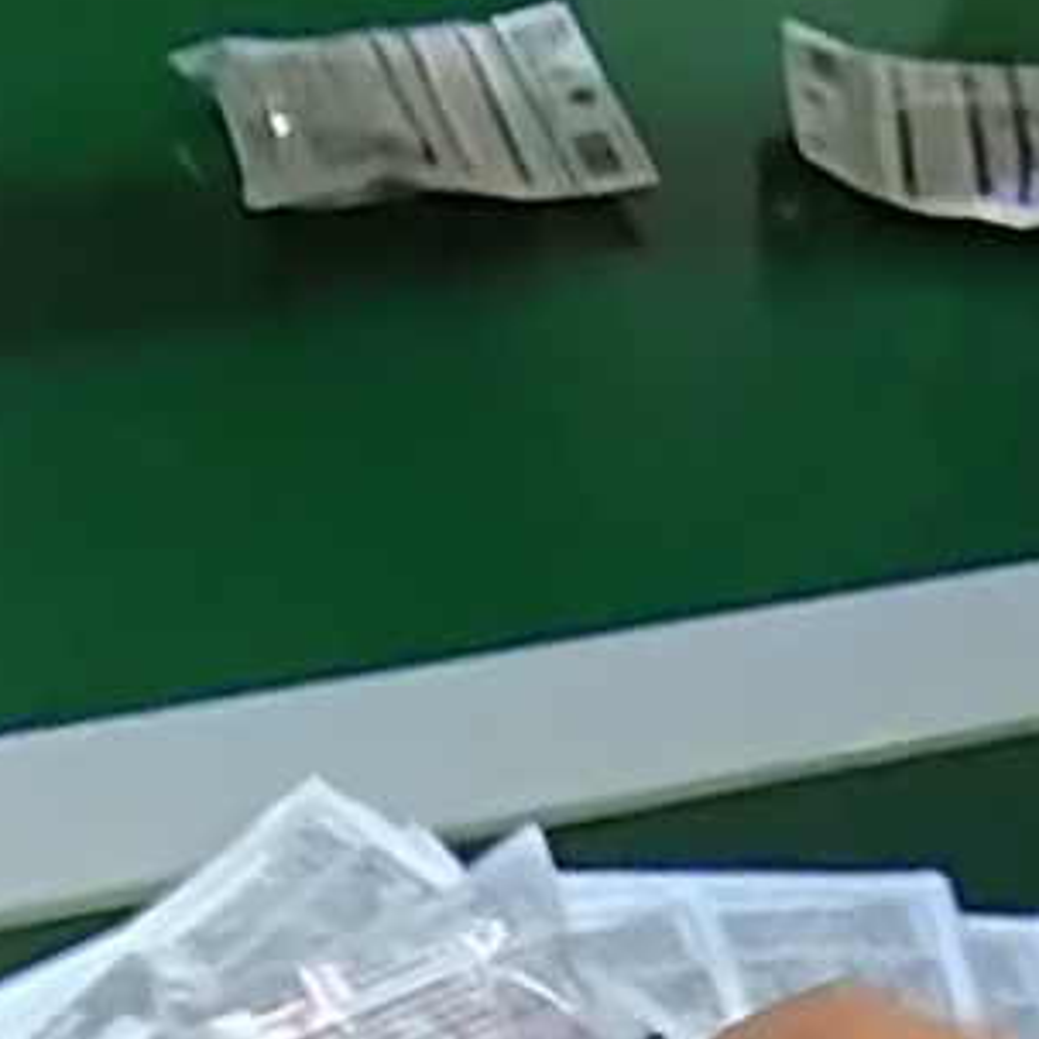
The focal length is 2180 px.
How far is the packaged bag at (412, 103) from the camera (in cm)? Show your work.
Edge pixels: (170, 57), (656, 185)
Actual span ≈ 16.2 cm
Span in pixels = √((656 − 170)² + (185 − 57)²) = 503 px
Depth = focal length × actual span / span in pixels = 2180 × 16.2 / 503 = 70.2 cm
